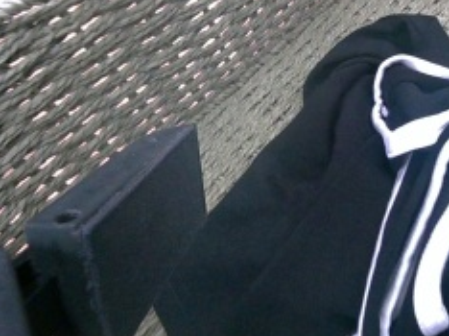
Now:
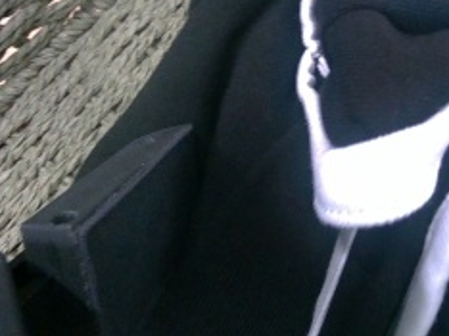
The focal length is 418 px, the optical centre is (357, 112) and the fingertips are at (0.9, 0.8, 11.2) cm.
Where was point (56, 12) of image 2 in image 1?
[222, 82]
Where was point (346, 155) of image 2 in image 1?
[398, 131]
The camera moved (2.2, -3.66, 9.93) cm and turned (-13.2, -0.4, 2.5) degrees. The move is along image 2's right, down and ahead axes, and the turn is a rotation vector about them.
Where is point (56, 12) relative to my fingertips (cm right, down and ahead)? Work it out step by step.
Match in image 1: (222, 82)
Lens distortion: small
Corrected for the turn = (222, 82) rotated by (13.2, 0.4, -2.5) degrees = (216, -12)
Parallax in x = 216 - 56 = 160 px
Pixels from centre = 216 - 357 = -141 px
Depth = (focal length × move right - pixels from centre × move ahead) / parallax = (418 × 2.2 - (-141) × 9.93) / 160 = (919.6 - (-1400.13)) / 160 = 2319.73 / 160 = 14.5 cm
Right of the camera = (x - centre x) × depth / focal length = (56 - 357) × 14.5 / 418 = -10.4 cm
Down from the camera = (y - centre y) × depth / focal length = (12 - 112) × 14.5 / 418 = -3.5 cm
Offset = (right, down, depth) - fingertips = (-10.4, -3.5, 14.5) - (0.9, 0.8, 11.2) = (-11.3, -4.3, 3.3) cm
Would closing now pinch that exact spot? no
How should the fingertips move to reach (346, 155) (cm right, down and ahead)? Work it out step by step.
Match in image 1: (398, 131)
Lens distortion: small
Corrected for the turn = (398, 131) rotated by (13.2, 0.4, -2.5) degrees = (400, 32)
Parallax in y = 32 - 155 = -123 px
Pixels from centre = 32 - 112 = -80 px
Depth = (focal length × move down - pixels from centre × move ahead) / parallax = (418 × (-3.66) - (-80) × 9.93) / (-123) = (-1529.88 - (-794.4)) / (-123) = -735.48 / (-123) = 6.0 cm
Right of the camera = (x - centre x) × depth / focal length = (346 - 357) × 6.0 / 418 = -0.2 cm
Down from the camera = (y - centre y) × depth / focal length = (155 - 112) × 6.0 / 418 = 0.6 cm
Offset = (right, down, depth) - fingertips = (-0.2, 0.6, 6.0) - (0.9, 0.8, 11.2) = (-1.1, -0.2, -5.2) cm
Would closing now pinch that exact spot? maybe
